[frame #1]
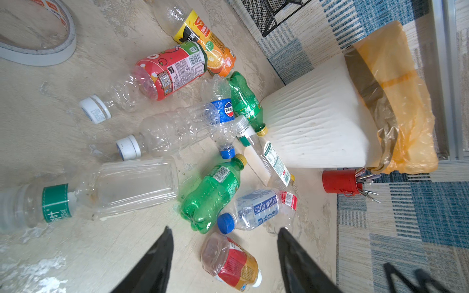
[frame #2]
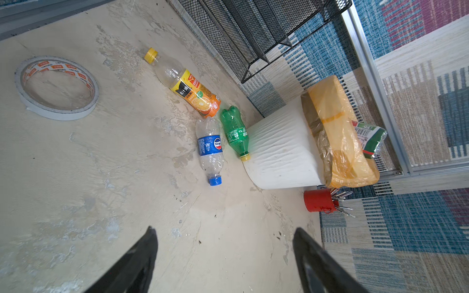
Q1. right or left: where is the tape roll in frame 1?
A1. left

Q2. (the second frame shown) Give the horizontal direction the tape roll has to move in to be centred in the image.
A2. right

